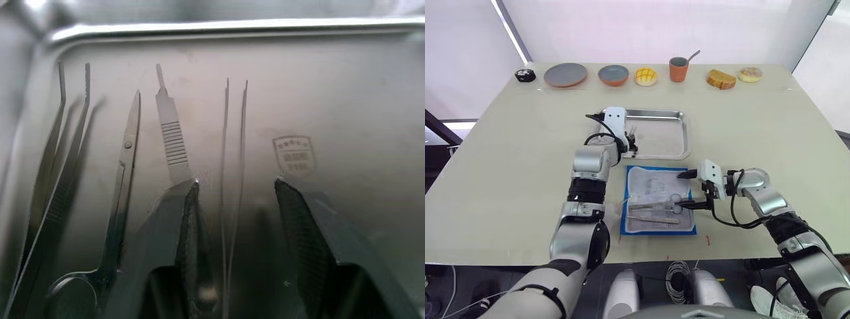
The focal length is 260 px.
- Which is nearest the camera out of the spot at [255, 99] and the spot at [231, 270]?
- the spot at [231, 270]
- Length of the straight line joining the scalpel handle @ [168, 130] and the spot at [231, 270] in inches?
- around 2.7 in
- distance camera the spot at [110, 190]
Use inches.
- around 4.3 in
